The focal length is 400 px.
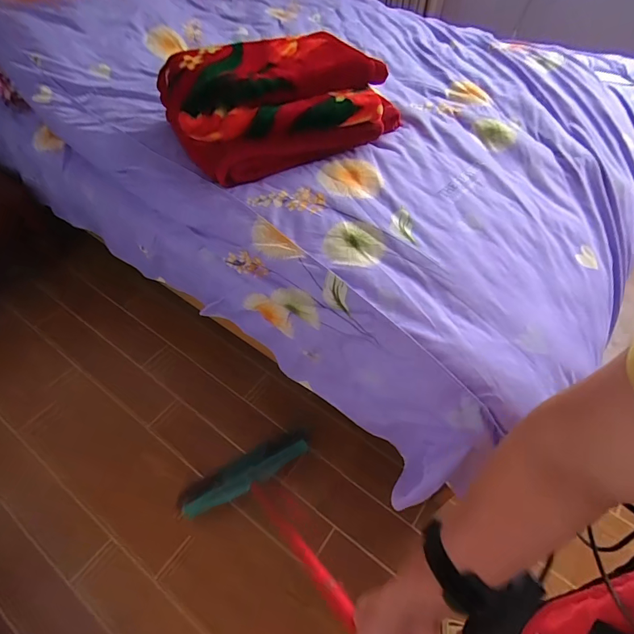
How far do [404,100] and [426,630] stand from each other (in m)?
1.320

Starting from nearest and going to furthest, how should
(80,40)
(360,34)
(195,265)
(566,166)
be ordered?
(195,265), (566,166), (80,40), (360,34)

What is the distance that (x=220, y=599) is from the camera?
36.83 inches

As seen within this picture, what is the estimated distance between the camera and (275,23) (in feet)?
5.656

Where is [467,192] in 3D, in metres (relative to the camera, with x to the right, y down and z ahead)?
(0.360, -0.299, 0.962)

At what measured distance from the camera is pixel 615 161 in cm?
113.7

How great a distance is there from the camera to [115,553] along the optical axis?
1000 millimetres

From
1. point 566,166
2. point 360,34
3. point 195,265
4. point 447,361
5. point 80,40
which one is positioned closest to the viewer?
point 447,361

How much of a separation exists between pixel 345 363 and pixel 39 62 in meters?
1.336

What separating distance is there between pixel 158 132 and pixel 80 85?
0.383 meters

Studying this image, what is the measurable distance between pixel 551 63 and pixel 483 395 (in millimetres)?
1472

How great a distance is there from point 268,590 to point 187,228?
2.903 ft

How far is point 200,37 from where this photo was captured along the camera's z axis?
5.204ft

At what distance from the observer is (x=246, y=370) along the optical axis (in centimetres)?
132.5

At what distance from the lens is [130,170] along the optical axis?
1089 millimetres

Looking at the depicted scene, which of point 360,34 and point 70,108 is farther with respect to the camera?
point 360,34

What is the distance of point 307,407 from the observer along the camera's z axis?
48.57 inches

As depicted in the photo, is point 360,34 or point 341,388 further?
point 360,34

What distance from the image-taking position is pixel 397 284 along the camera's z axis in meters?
0.782

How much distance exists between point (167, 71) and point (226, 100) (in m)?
0.216

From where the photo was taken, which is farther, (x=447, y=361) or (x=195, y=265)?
(x=195, y=265)

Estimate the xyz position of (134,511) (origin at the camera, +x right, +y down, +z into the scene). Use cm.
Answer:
(-48.4, 51.4, 106.3)

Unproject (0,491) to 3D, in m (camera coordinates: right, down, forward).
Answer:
(-0.865, 0.476, 1.095)
